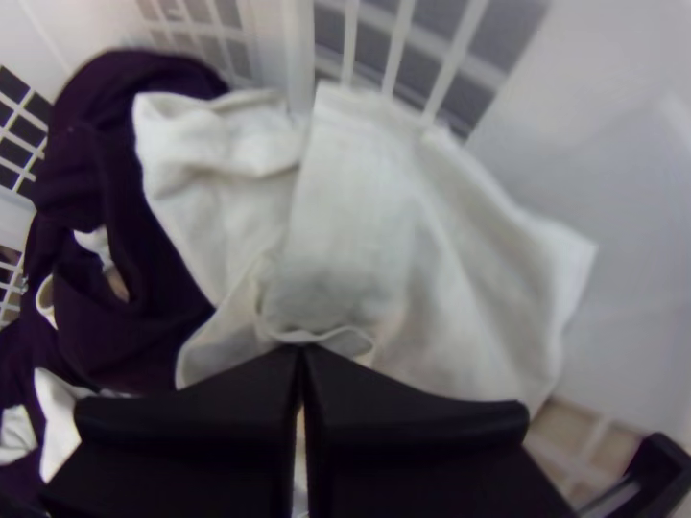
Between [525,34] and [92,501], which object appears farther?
[525,34]

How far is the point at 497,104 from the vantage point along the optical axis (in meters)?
0.09

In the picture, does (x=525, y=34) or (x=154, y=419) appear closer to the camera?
(x=154, y=419)

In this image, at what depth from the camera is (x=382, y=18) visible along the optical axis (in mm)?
87

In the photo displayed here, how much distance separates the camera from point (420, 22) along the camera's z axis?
0.08 metres

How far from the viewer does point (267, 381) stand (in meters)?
0.07

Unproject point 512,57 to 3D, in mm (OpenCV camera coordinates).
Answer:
(52, -60, 77)

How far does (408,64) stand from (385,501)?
118mm

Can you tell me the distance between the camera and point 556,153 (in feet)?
0.29

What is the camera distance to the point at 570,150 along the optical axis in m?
0.09

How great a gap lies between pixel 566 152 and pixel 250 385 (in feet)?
0.37

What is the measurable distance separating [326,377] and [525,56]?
0.10 metres

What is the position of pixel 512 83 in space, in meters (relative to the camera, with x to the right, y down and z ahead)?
(0.054, -0.054, 0.084)

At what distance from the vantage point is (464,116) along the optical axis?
0.10 meters

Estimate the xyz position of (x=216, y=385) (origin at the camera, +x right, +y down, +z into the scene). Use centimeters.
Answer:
(-2.5, 2.5, 5.8)

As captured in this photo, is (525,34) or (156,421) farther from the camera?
(525,34)

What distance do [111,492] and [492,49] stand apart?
0.425ft

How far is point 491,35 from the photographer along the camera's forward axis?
0.07 meters

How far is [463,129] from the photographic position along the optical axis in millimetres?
107

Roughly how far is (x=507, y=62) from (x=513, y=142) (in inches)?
1.11

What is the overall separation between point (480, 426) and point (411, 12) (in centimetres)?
10.6
